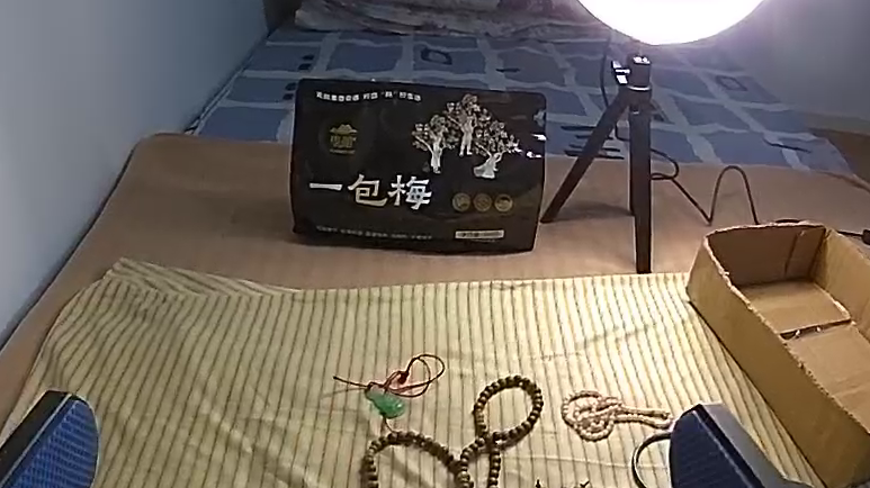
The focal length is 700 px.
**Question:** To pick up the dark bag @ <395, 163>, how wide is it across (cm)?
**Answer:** 15.4 cm

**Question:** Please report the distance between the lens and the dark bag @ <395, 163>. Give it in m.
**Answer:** 0.643 m

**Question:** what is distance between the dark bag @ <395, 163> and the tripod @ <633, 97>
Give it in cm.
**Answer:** 23.3 cm

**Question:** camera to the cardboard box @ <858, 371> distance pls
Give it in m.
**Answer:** 0.481 m

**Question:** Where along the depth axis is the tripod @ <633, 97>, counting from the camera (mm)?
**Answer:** 615 mm

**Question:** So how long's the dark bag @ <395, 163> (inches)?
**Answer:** 9.3 in

